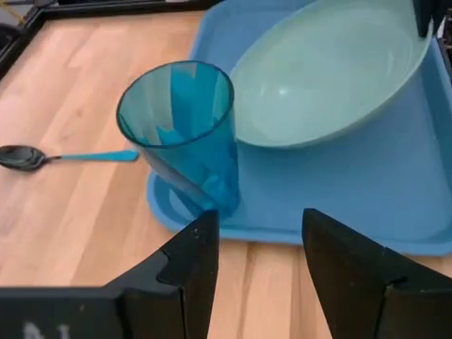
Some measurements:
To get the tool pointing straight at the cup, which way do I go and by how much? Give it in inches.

left by 2.4 inches / up by 0.3 inches

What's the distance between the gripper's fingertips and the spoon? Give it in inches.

16.9 inches

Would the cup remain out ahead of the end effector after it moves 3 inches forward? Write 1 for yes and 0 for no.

1

